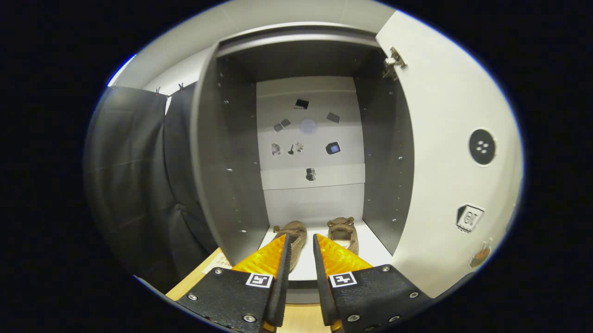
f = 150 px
At what distance from the camera does the point at x=240, y=80 appear in cm? -> That's 30.1 cm.
Give the pixel coordinates of the white cabinet floor. If it isn't there, say "none". -> x=375, y=247
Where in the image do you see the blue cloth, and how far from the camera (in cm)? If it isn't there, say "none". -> none
How far is the point at x=299, y=189 from where the picture was taken in cm? -> 48.7 cm, roughly.
Give the pixel coordinates of the shoe cabinet. If it isn't there, say "none". -> x=222, y=152
